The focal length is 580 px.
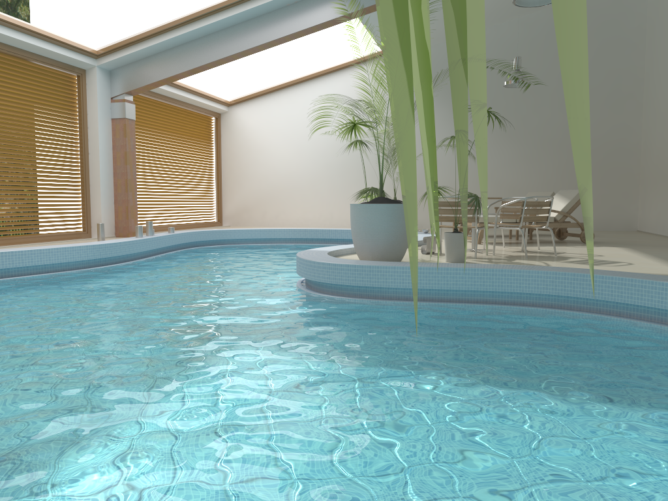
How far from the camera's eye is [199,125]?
14.9m

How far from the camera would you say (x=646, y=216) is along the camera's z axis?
12.4 meters

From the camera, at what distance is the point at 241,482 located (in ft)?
6.28

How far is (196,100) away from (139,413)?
12240mm

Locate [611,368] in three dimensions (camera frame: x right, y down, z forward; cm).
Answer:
(154, 66, 321)

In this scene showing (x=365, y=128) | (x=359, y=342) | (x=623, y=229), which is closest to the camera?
(x=359, y=342)

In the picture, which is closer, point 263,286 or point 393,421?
point 393,421

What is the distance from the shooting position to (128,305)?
17.0 feet

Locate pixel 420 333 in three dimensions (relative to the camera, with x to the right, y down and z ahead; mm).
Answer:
(608, 585, 4069)

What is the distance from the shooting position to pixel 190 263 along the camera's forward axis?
873cm

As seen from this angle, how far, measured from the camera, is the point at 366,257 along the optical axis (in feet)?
19.7

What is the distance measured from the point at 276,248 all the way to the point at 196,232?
1637mm

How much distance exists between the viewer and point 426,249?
24.0 feet

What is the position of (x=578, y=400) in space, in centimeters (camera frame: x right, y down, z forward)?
(115, 70, 271)

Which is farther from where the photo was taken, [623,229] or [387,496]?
[623,229]

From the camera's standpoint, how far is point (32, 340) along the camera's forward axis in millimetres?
3862

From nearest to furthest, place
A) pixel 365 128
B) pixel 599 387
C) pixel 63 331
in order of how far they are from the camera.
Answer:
pixel 599 387, pixel 63 331, pixel 365 128

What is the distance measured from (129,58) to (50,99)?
59.7 inches

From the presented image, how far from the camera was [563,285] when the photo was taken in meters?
4.88

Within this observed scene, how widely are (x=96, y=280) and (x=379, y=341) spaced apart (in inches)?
168

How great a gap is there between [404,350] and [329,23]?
7426mm

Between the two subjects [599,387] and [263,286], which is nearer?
[599,387]

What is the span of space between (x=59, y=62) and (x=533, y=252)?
8141 mm
